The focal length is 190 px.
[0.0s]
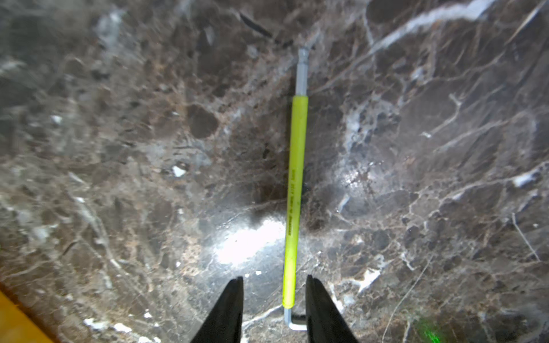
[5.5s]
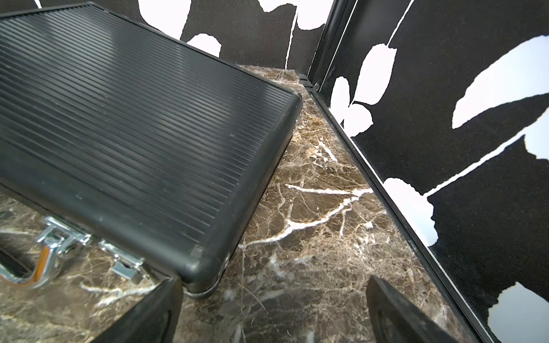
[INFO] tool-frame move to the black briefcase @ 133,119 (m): 0.10 to the left, 0.06 up, 0.08 forward
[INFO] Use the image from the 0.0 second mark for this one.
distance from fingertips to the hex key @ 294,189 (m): 0.05
